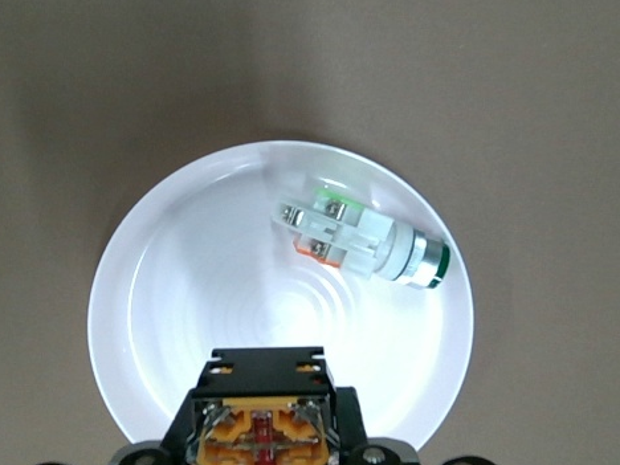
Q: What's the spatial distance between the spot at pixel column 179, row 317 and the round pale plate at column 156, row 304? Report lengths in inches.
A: Approx. 0.5in
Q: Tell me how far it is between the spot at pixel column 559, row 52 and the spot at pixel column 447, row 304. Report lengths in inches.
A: Approx. 5.3in
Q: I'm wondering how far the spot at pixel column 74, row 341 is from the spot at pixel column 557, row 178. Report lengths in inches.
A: Approx. 10.1in
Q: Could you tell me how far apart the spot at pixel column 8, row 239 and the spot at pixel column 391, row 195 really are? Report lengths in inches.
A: Approx. 7.2in
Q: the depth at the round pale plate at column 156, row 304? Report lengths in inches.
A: Approx. 9.9in
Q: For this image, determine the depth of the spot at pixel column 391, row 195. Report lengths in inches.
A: Approx. 9.4in
